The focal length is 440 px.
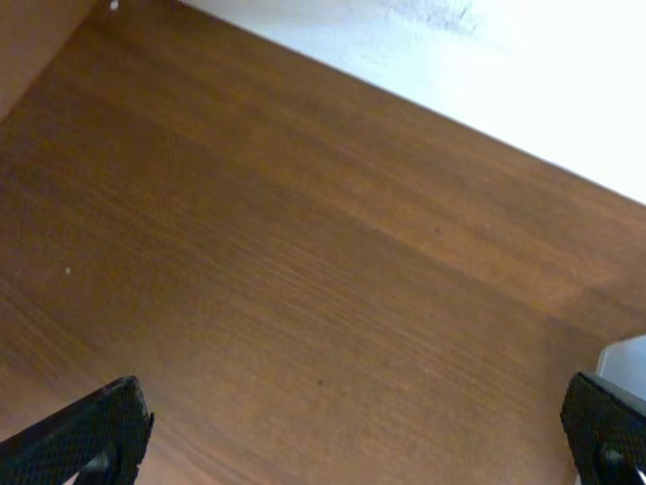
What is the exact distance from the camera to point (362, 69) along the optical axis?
0.468 meters

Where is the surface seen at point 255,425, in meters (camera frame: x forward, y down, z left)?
(0.399, 0.164, 0.060)

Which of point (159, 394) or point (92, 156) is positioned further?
point (92, 156)

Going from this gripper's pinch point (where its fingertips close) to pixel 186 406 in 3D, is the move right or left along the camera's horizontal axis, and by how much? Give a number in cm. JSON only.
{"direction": "left", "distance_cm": 13.1}

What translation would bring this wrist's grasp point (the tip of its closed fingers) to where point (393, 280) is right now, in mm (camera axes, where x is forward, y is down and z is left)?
(327, 3, -62)

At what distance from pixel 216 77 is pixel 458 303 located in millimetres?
359

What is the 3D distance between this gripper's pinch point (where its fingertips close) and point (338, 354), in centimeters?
32.1

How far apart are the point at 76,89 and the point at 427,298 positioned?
448mm

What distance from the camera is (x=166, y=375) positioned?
418mm

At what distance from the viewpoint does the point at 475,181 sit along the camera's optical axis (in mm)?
440

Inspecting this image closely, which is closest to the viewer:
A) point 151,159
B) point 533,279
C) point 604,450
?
point 604,450

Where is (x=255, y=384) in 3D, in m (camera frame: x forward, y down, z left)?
(0.408, 0.131, 0.061)

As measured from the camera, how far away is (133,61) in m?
0.514

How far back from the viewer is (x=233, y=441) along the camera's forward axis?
0.397m

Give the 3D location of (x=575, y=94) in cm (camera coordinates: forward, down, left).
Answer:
(34.5, -12.3, -21.0)

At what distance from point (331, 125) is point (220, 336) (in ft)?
0.799

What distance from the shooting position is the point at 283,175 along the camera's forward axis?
46.1 cm

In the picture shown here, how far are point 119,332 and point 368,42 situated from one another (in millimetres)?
368

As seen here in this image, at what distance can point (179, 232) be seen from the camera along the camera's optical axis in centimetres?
45.5

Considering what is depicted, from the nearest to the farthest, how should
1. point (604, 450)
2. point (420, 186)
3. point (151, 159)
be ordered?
point (604, 450) < point (420, 186) < point (151, 159)

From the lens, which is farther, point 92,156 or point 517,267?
point 92,156

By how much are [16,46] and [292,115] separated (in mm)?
296

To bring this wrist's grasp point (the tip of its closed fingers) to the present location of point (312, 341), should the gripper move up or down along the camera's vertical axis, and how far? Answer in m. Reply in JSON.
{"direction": "down", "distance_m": 0.059}

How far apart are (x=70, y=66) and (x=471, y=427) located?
22.57 inches

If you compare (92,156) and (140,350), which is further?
(92,156)

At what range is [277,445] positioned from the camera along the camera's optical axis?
1.288ft

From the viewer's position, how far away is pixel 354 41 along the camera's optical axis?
433mm
